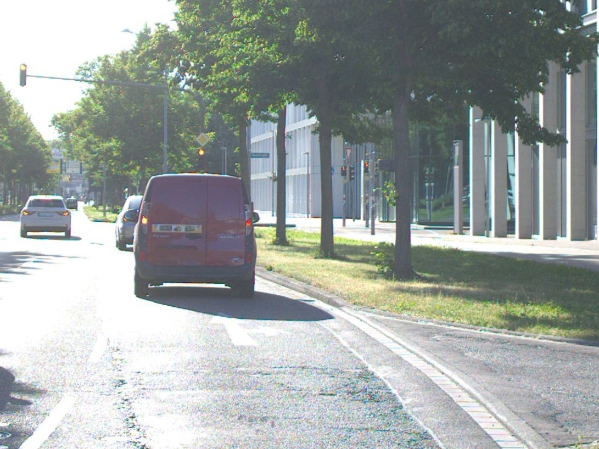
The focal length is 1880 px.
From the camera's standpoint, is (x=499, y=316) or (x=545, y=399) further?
(x=499, y=316)

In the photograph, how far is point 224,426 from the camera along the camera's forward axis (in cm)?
1256

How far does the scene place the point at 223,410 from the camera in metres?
13.4

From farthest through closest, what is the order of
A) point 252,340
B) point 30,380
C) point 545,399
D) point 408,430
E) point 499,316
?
point 499,316, point 252,340, point 30,380, point 545,399, point 408,430

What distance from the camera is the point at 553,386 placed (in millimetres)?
15540

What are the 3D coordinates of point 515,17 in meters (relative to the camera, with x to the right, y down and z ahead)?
(3.38, -3.22, 29.46)

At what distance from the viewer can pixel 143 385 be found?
15096 mm

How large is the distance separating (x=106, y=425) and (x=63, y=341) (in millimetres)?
6615

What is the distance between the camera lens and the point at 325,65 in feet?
138

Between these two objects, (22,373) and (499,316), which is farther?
(499,316)

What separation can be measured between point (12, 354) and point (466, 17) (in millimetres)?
13697

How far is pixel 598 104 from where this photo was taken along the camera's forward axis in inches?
2464

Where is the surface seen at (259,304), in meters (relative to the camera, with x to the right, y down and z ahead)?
(-0.54, 1.08, 25.57)

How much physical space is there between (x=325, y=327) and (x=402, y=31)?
37.2 ft

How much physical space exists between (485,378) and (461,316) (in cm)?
680

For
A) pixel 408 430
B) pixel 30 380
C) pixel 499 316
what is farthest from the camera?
pixel 499 316

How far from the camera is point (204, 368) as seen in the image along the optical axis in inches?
651

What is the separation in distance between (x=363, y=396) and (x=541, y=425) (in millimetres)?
2171

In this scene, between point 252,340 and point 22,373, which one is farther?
point 252,340

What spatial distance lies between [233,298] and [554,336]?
771 centimetres

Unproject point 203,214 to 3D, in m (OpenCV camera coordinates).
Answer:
(-1.35, -0.13, 26.36)

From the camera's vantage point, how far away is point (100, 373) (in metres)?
15.9

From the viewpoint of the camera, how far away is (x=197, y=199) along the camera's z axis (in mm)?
26339
